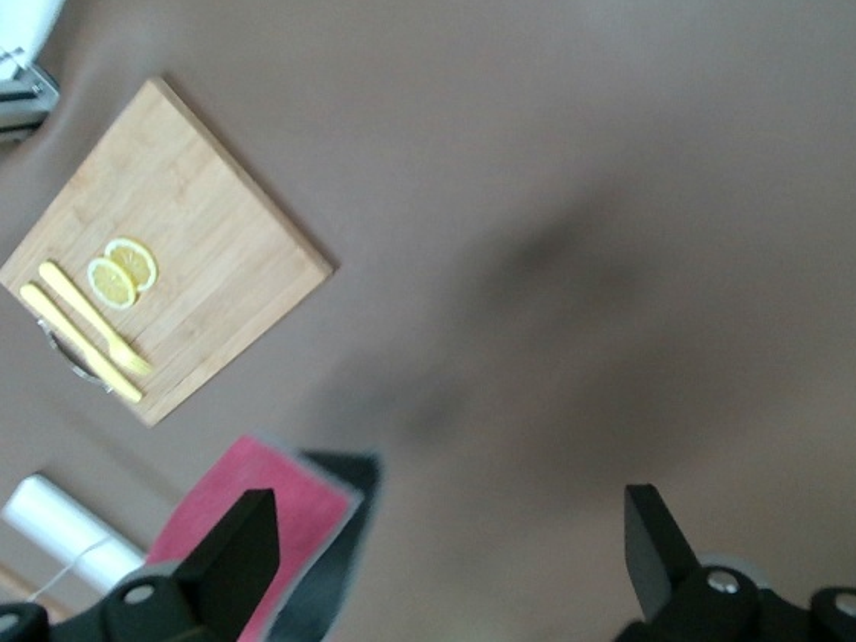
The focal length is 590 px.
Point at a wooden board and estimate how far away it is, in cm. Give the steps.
Position in the image: (157, 183)
Edges: (75, 174), (237, 353)
Apparent size = sqrt((237 - 75)^2 + (353 - 174)^2) = 241 px
True size ≈ 23.5 cm
Distance = focal length * true size / apparent size = 590 * 23.5 / 241 = 57.5 cm
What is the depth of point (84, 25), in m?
0.536
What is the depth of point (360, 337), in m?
0.598
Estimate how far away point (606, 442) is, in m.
0.585
